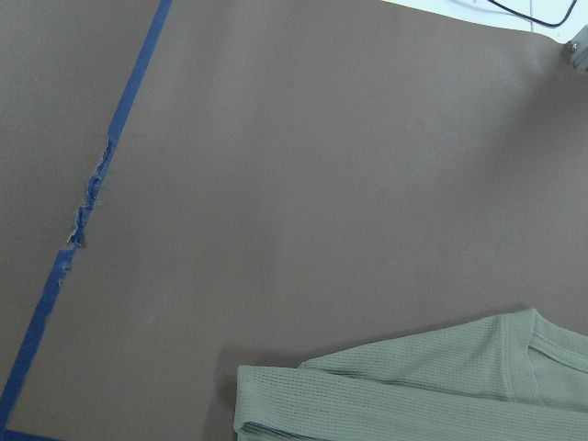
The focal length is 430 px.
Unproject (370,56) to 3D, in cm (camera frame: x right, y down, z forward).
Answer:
(6.6, -14.4, 37.0)

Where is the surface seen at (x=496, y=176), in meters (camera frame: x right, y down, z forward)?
(0.162, -0.037, 0.342)

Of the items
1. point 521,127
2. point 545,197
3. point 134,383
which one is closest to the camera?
point 134,383

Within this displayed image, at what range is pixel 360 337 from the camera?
28.5cm

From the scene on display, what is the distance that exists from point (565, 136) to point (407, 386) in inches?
10.09

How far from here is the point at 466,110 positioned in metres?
0.362

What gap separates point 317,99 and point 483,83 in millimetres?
152

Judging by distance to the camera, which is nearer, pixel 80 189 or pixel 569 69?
pixel 80 189

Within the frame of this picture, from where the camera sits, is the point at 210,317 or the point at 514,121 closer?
the point at 210,317

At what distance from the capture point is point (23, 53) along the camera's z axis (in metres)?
0.329

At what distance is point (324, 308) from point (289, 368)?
0.046 metres

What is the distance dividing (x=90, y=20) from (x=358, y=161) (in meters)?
0.246

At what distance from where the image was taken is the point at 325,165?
1.072ft

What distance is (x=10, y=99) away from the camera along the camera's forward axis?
314mm

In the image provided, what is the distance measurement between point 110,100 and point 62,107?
0.035 meters

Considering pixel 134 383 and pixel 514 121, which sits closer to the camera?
pixel 134 383

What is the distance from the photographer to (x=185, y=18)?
360 millimetres

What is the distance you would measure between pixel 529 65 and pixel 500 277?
210mm

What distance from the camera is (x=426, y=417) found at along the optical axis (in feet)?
0.880

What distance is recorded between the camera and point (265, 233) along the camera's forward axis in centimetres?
30.2

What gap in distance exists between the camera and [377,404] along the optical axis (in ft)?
0.880

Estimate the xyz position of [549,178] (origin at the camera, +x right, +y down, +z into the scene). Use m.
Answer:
(0.208, -0.036, 0.348)

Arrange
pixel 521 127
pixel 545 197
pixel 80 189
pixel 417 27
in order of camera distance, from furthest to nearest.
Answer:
pixel 417 27 → pixel 521 127 → pixel 545 197 → pixel 80 189
